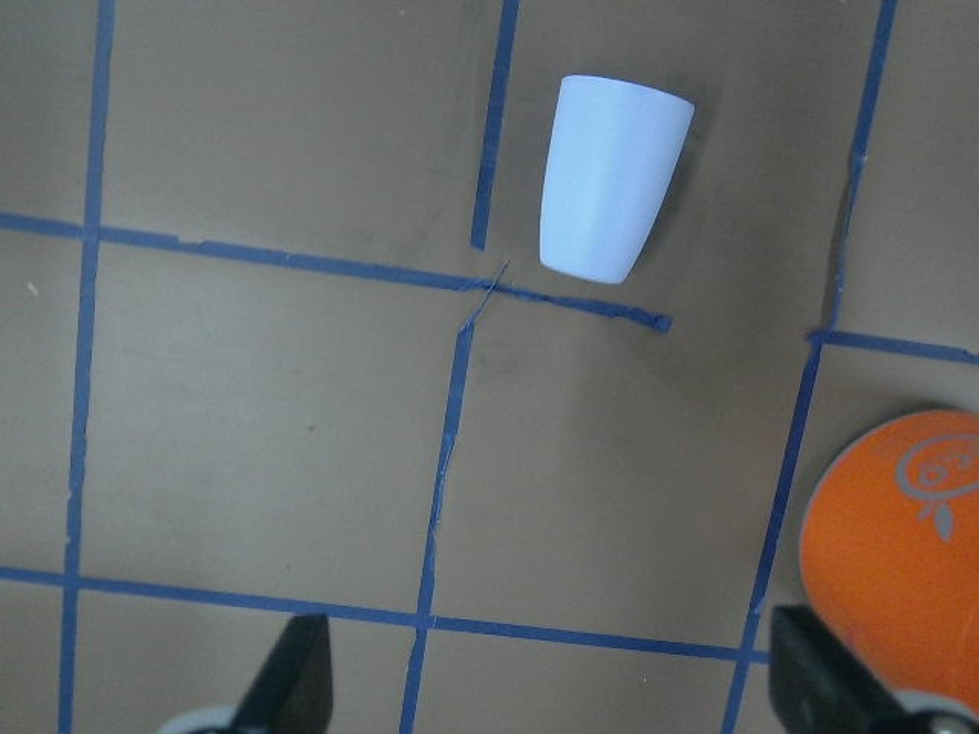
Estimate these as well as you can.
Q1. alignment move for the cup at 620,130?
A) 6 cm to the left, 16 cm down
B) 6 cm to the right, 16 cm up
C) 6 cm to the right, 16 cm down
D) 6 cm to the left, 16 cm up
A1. B

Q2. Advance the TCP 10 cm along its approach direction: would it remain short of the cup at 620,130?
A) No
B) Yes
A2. B

